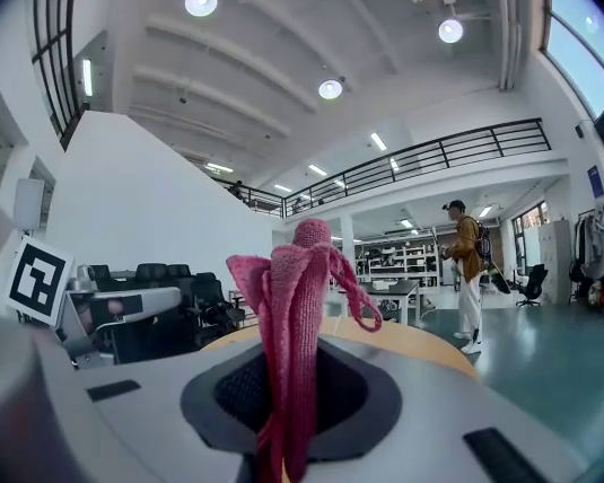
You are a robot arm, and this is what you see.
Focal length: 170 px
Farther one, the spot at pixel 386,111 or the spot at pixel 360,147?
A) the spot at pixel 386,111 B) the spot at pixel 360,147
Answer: B
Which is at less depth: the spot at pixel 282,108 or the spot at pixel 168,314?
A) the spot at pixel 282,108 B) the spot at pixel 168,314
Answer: B
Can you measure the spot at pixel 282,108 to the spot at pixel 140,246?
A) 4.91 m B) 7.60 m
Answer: A
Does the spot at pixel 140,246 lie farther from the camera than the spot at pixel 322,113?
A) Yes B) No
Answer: B
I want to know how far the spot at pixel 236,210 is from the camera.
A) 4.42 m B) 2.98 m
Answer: B
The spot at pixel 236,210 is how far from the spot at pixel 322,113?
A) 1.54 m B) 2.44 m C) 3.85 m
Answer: C
